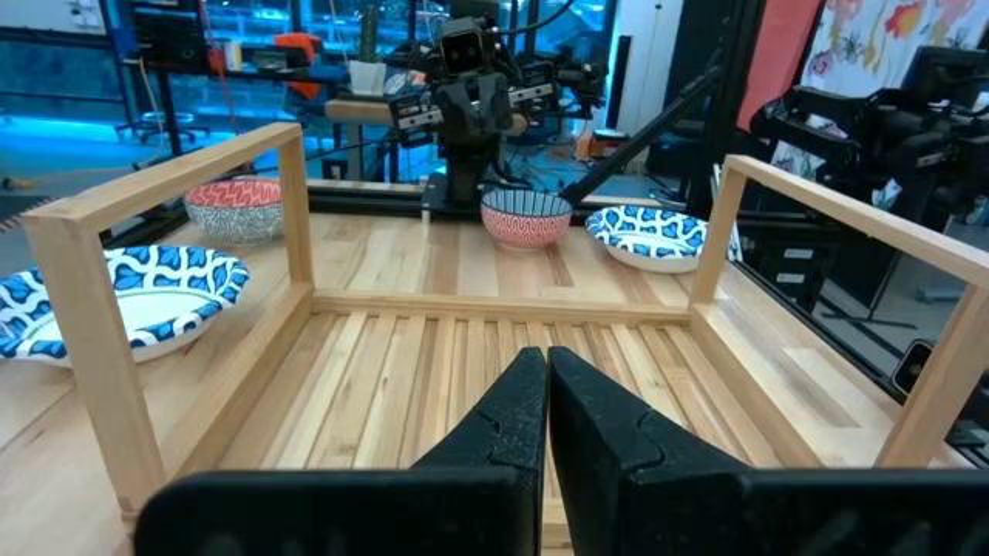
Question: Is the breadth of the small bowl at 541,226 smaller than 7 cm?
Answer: no

